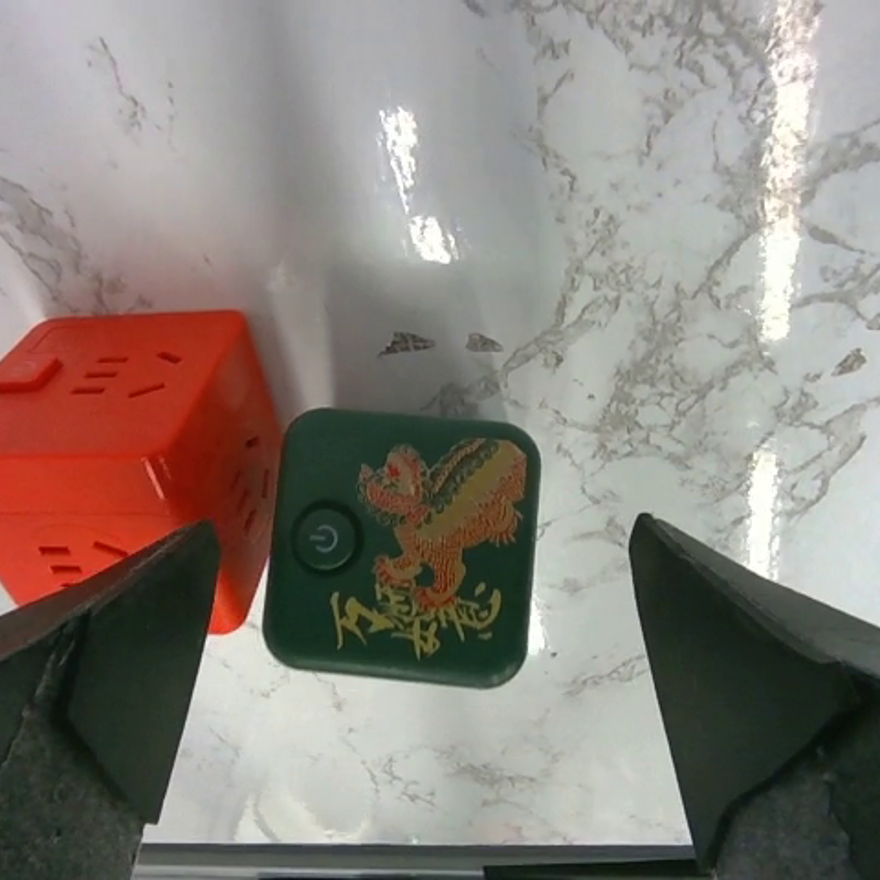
Input: After an up-down flip of the picture, where would the red socket cube at (99, 459) sit relative to the dark green cube at (402, 547): left or right? Answer in JSON.
Output: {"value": "left"}
Input: Is the red socket cube at (99, 459) inside a full-height crop that spans from the image's right edge to the gripper? Answer in JSON.
Output: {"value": "no"}
